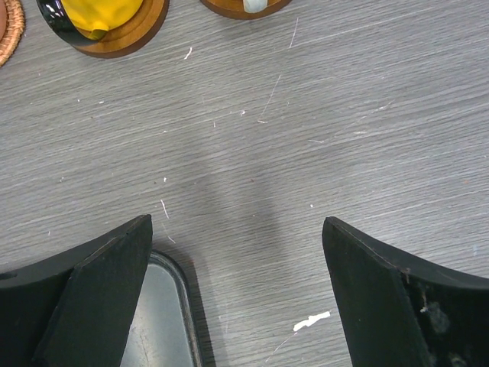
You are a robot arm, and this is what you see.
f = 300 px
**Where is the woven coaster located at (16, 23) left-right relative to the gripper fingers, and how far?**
7.9 in to the left

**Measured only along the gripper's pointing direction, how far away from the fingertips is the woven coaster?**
8.0 in

